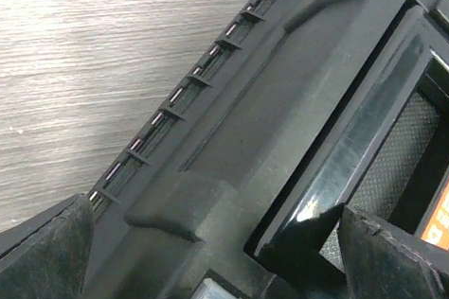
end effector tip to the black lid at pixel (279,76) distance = 6 centimetres
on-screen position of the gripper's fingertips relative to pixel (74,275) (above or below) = above
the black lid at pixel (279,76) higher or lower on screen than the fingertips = higher
